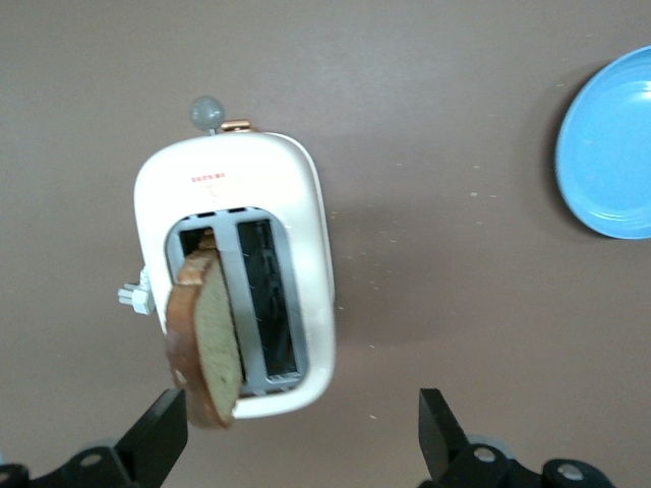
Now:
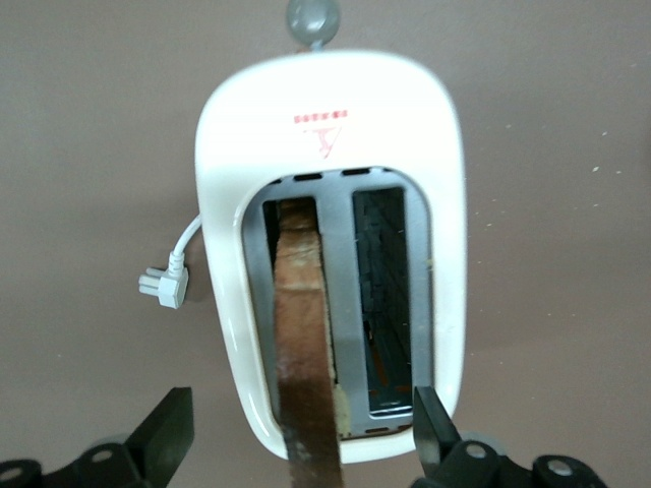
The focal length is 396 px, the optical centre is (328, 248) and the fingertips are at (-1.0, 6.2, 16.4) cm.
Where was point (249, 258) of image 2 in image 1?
[173, 270]
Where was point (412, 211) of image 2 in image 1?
[277, 235]
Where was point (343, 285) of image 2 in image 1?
[237, 285]
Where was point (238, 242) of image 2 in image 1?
[164, 259]
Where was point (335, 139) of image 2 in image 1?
[218, 190]
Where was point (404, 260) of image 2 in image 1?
[277, 268]
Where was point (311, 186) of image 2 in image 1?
[210, 220]
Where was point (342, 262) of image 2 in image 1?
[234, 270]
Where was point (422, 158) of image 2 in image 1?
[276, 199]
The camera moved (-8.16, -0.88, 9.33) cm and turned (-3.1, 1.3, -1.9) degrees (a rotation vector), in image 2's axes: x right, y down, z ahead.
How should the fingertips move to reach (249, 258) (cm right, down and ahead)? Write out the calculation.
In image 1: (173, 270)
Lens distortion: small
Without the rotation = (173, 270) rotated by (3.1, -1.3, 1.9) degrees = (162, 243)
Disparity in x = 162 - 249 = -87 px
Pixels from centre = 162 - 328 = -166 px
Depth = (focal length · move right - pixels from centre · move ahead) / disparity = (396 · (-8.16) - (-166) · 9.33) / (-87) = (-3231.36 - (-1548.78)) / (-87) = -1682.58 / (-87) = 19.3 cm
Right of the camera = (x - centre x) · depth / focal length = (249 - 328) · 19.3 / 396 = -3.9 cm
Down from the camera = (y - centre y) · depth / focal length = (258 - 248) · 19.3 / 396 = 0.5 cm
From the fingertips = (right, down, depth) - fingertips = (-3.9, 0.5, 19.3) - (-1.0, 6.2, 16.4) = (-2.9, -5.7, 2.9) cm
Between the fingers? no
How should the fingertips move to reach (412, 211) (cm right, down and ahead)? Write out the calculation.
In image 1: (277, 235)
Lens distortion: small
Without the rotation = (277, 235) rotated by (3.1, -1.3, 1.9) degrees = (268, 212)
Disparity in x = 268 - 412 = -144 px
Pixels from centre = 268 - 328 = -60 px
Depth = (focal length · move right - pixels from centre · move ahead) / disparity = (396 · (-8.16) - (-60) · 9.33) / (-144) = (-3231.36 - (-559.8)) / (-144) = -2671.56 / (-144) = 18.6 cm
Right of the camera = (x - centre x) · depth / focal length = (412 - 328) · 18.6 / 396 = 3.9 cm
Down from the camera = (y - centre y) · depth / focal length = (211 - 248) · 18.6 / 396 = -1.7 cm
From the fingertips = (right, down, depth) - fingertips = (3.9, -1.7, 18.6) - (-1.0, 6.2, 16.4) = (4.9, -7.9, 2.2) cm
Between the fingers? no
